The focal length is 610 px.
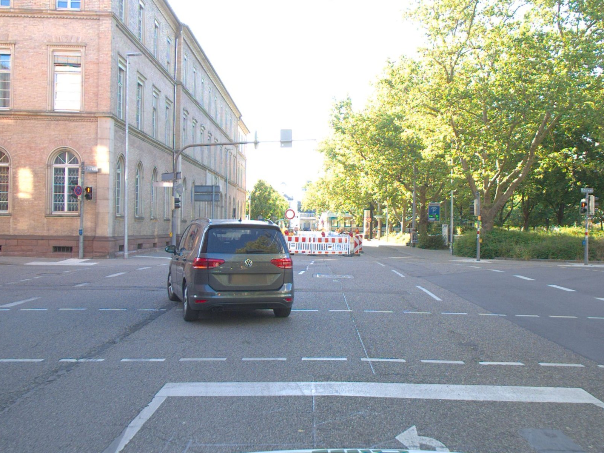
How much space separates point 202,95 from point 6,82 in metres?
20.8

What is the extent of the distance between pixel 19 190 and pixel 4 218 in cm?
128

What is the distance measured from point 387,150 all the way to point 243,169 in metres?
32.2

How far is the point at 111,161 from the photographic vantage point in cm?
2686

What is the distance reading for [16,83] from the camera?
26.9 m

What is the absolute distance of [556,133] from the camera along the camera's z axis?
4148 cm

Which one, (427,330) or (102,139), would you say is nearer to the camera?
(427,330)

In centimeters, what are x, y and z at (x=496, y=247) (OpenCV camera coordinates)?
(1062, 107, 3286)

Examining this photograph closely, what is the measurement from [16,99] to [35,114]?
39.8 inches

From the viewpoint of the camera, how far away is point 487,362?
278 inches

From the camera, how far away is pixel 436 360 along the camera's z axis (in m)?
7.04

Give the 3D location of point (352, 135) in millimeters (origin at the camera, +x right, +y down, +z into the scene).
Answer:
(4430, -7606, 53058)

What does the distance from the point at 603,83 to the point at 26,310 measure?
87.6ft

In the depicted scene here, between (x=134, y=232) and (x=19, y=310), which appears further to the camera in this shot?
(x=134, y=232)

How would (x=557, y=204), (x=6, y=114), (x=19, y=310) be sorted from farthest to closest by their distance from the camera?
(x=557, y=204), (x=6, y=114), (x=19, y=310)

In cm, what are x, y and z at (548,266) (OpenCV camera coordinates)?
(1042, 162, 2539)

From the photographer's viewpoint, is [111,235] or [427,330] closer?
[427,330]

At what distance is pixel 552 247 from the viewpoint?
30.7m

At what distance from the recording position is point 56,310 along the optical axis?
36.6ft

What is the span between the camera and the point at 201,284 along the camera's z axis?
9.14 metres

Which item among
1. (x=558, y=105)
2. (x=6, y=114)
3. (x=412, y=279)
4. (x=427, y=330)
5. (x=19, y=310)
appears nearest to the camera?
(x=427, y=330)

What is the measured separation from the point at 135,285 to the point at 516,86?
1965cm

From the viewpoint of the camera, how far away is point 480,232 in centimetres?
3191
